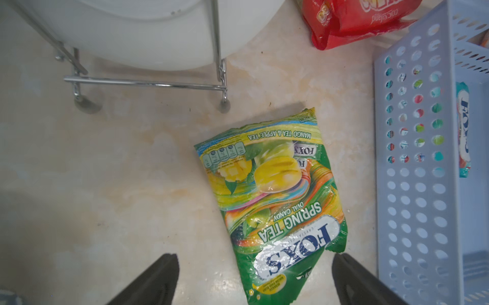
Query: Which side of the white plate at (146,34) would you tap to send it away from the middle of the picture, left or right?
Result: right
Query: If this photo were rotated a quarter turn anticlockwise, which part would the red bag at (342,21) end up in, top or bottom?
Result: top
